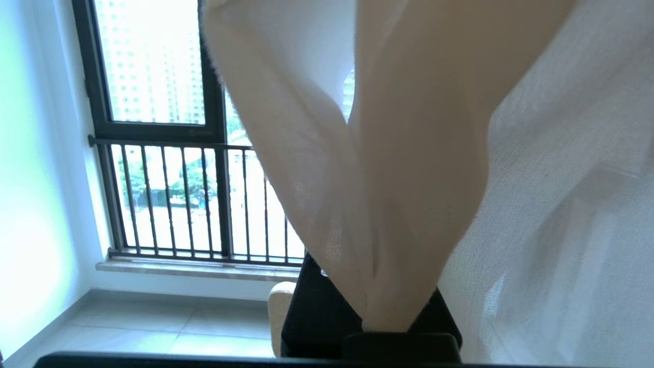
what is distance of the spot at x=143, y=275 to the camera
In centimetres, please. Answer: Approximately 211.0 cm
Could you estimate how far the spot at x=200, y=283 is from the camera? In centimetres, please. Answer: Approximately 211.7 cm
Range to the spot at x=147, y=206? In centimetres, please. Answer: Approximately 212.8 cm
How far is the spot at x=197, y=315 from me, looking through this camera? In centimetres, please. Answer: Approximately 204.3 cm
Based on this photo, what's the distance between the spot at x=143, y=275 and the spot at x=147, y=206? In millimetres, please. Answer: Approximately 444 mm
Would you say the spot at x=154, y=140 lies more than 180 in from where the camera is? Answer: No
